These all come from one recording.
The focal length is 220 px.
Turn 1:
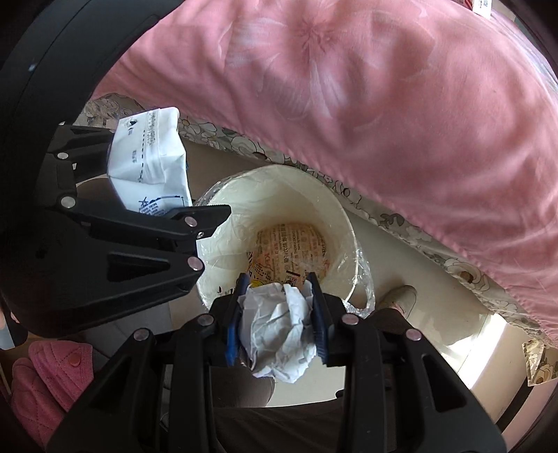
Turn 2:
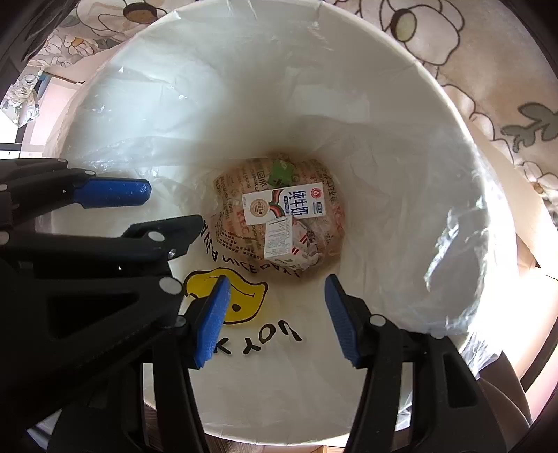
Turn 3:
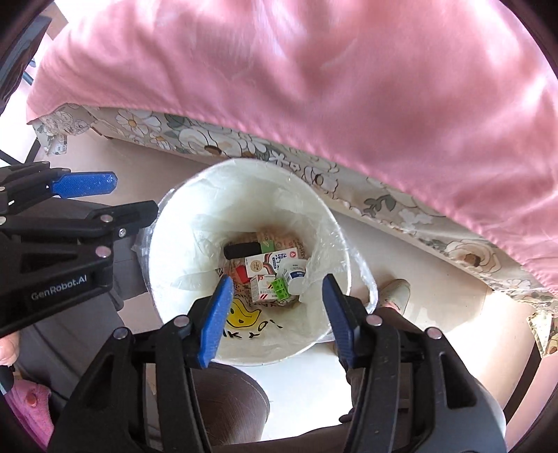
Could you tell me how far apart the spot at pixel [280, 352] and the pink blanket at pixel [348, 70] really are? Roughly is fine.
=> 10 inches
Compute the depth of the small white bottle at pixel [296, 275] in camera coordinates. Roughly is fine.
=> 16 inches
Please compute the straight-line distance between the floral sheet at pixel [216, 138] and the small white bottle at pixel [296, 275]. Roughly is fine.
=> 11 inches
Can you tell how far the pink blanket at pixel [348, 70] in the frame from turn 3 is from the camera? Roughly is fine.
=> 3 inches
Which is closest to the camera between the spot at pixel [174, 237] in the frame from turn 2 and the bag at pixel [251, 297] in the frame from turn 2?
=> the spot at pixel [174, 237] in the frame from turn 2
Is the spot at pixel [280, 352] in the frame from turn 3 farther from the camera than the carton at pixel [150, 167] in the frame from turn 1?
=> yes
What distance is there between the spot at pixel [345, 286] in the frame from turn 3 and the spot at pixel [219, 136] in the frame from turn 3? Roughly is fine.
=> 9 inches
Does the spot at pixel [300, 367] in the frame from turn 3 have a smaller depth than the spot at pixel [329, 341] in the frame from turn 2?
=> no
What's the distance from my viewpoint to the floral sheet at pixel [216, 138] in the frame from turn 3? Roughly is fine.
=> 9 inches
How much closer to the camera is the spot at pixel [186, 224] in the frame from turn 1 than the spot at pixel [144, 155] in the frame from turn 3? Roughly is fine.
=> 22 inches
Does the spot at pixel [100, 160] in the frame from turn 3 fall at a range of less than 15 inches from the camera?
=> no
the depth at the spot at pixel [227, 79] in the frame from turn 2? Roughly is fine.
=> 5 inches
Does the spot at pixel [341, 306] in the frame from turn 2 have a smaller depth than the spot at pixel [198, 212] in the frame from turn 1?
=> yes
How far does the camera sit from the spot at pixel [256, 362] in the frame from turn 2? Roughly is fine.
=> 6 inches
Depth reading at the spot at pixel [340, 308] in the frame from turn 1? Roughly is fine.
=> 3 inches
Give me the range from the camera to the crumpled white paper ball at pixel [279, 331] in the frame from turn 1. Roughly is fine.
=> 3 inches
